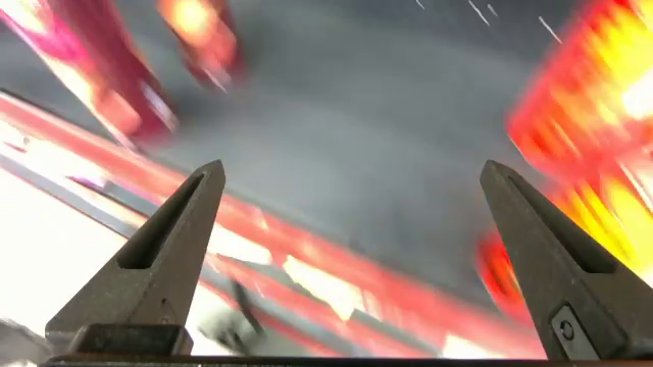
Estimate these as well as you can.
From where the camera sits, does the spot at pixel [363, 198] lie nearer than the spot at pixel [193, 70]? Reply YES or NO. -> YES
Does the spot at pixel [430, 153] or the spot at pixel [509, 317] sit farther from the camera? -> the spot at pixel [430, 153]
The spot at pixel [187, 158] — depth? -> 306 mm
